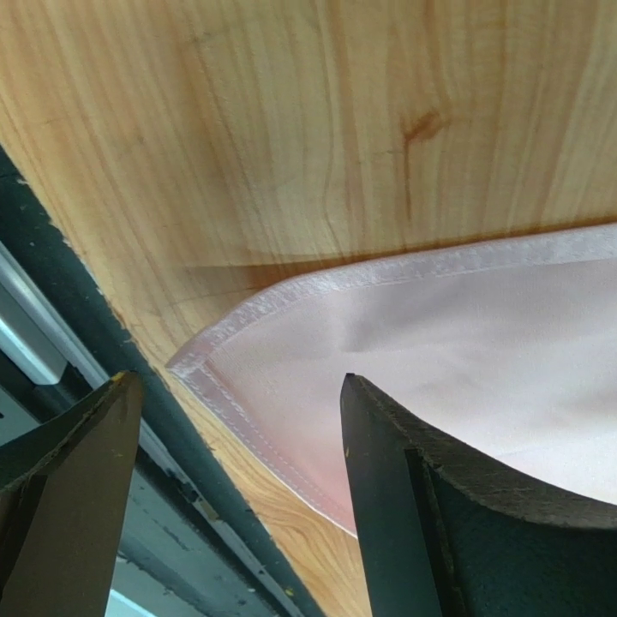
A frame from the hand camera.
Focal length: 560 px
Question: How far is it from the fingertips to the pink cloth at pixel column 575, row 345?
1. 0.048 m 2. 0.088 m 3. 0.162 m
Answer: 2.

